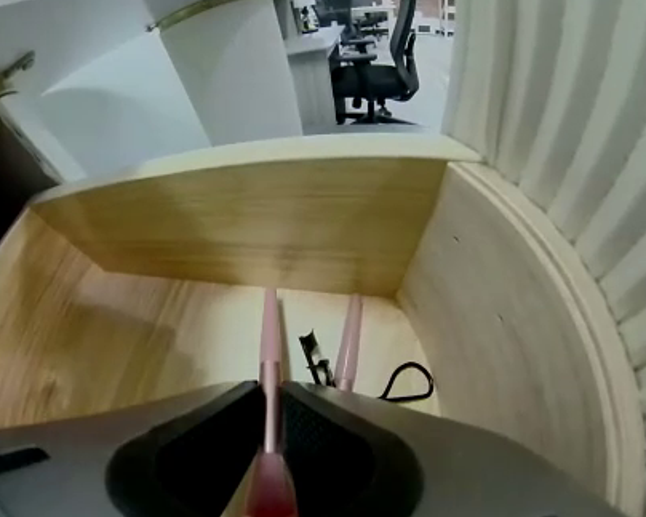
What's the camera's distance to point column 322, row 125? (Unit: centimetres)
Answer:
138.7 centimetres
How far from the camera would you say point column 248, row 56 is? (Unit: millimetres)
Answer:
418 millimetres
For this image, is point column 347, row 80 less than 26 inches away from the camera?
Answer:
no
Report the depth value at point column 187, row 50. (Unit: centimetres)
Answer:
35.0 centimetres
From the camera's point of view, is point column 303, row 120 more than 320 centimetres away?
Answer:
no
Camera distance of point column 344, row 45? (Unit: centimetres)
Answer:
142.1 centimetres
